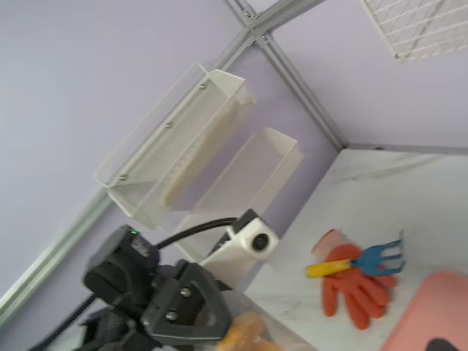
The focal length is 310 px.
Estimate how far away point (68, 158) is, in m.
0.628
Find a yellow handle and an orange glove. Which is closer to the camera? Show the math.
Yellow handle: at (315, 271), depth ~ 63.8 cm
Orange glove: at (365, 290), depth ~ 54.7 cm
Compare the depths: 54.7 < 63.8
Closer: orange glove
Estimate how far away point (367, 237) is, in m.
0.639
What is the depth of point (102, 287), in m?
0.336
